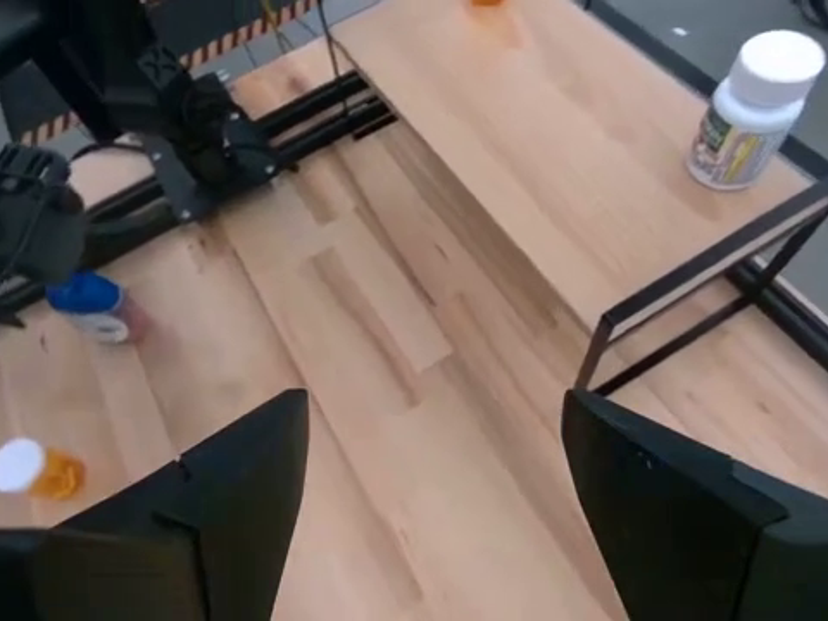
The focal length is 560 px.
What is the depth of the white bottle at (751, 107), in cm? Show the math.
Actual size ≈ 4.9 cm
Edges: (719, 88), (788, 130)
Size in pixels = sqrt((788 - 719)^2 + (130 - 88)^2) = 81 px
Depth = focal length * actual size / size in pixels = 560 * 4.9 / 81 = 33.9 cm
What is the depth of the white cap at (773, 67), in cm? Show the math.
Actual size ≈ 4.4 cm
Edges: (738, 52), (811, 83)
Size in pixels = sqrt((811 - 738)^2 + (83 - 52)^2) = 79 px
Depth = focal length * actual size / size in pixels = 560 * 4.4 / 79 = 31.2 cm
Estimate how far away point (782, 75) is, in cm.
31.9
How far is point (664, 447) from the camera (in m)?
0.08
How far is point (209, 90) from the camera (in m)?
0.57
